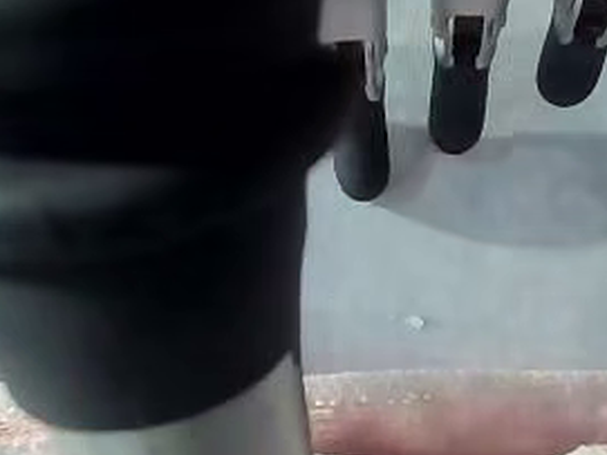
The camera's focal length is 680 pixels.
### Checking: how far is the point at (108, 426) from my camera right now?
It's about 6.1 cm away.

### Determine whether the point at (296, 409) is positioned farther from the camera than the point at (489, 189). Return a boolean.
false

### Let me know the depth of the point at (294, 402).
Approximately 7.0 cm.

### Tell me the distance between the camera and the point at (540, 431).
Depth: 18.3 cm.

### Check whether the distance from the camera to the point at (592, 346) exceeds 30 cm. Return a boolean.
false

